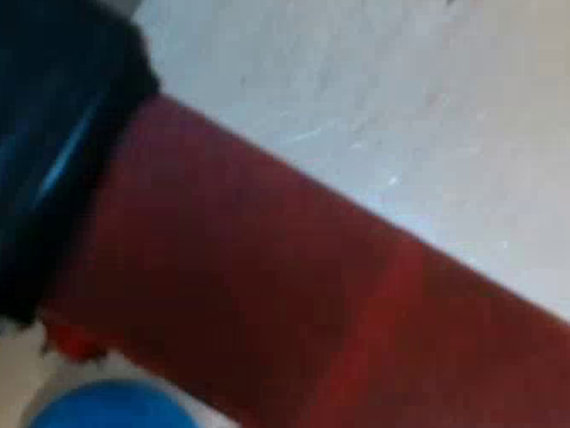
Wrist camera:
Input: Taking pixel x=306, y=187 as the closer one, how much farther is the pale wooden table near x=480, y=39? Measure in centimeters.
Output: approximately 20.5 cm
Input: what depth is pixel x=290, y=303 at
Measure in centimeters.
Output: approximately 7.7 cm
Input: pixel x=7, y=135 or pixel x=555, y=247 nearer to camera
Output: pixel x=7, y=135
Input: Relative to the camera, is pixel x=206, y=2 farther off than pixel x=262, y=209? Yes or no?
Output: yes
